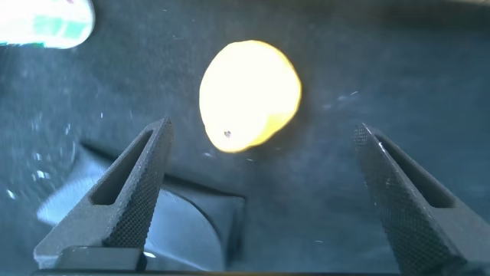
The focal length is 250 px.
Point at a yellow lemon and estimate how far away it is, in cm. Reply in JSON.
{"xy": [249, 92], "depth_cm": 13.6}
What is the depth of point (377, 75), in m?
0.186
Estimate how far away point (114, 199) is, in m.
0.087
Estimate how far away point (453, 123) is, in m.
0.192
